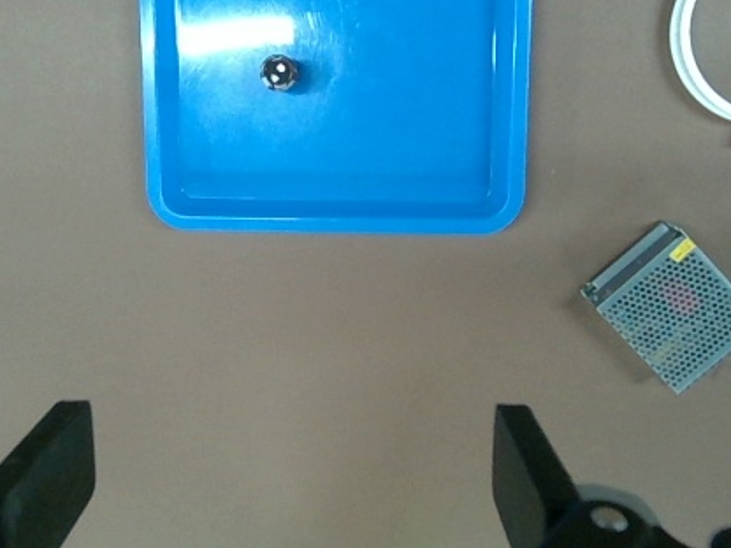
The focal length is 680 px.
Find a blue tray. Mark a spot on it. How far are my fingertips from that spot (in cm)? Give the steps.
Where the fingertips would meet: pixel (293, 442), depth ~ 16.4 cm
Blue tray: pixel (398, 20), depth ~ 60.1 cm
Ahead = object depth - fingertip depth = 60.1 - 16.4 = 43.7 cm
Right of the fingertips ~ 6.5 cm
Down from the fingertips ~ -20.8 cm
Distance = sqrt(ahead**2 + right**2 + down**2) = sqrt(43.7**2 + 6.5**2 + (-20.8)**2) = 48.8 cm
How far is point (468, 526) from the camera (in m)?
0.67
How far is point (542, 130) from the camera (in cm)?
60.9
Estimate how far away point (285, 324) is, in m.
0.65
